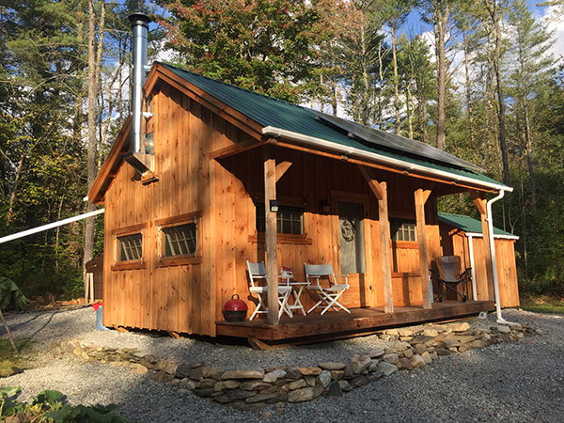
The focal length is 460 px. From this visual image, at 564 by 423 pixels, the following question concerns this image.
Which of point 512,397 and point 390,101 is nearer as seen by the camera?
point 512,397

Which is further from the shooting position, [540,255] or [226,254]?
[540,255]

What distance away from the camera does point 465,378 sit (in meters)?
5.22

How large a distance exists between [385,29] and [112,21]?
13.3 m

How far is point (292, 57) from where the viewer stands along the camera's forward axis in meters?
17.2

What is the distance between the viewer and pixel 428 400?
4488 millimetres

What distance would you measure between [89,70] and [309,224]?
41.8ft

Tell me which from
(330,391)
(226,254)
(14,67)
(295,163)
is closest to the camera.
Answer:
(330,391)

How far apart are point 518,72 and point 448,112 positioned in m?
4.15

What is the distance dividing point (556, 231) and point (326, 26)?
37.1 ft

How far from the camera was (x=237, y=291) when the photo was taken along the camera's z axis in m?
6.14

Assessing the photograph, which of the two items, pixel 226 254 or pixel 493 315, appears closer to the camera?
pixel 226 254

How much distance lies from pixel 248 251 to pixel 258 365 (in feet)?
6.07

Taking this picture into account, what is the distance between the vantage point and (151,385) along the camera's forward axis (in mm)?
5270

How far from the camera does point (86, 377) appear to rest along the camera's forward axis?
5.96 m

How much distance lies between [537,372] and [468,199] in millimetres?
16704

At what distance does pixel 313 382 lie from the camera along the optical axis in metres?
4.55

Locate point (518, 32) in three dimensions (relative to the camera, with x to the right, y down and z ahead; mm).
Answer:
(12514, -9479, 24203)

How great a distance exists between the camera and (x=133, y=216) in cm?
816

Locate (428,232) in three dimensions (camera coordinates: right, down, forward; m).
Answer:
(3.09, 0.45, 9.68)

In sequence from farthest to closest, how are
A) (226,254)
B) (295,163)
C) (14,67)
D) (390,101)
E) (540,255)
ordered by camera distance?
(390,101)
(14,67)
(540,255)
(295,163)
(226,254)

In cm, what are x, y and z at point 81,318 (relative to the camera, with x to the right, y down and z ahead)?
(-456, 242, 1039)

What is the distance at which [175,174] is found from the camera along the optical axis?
277 inches
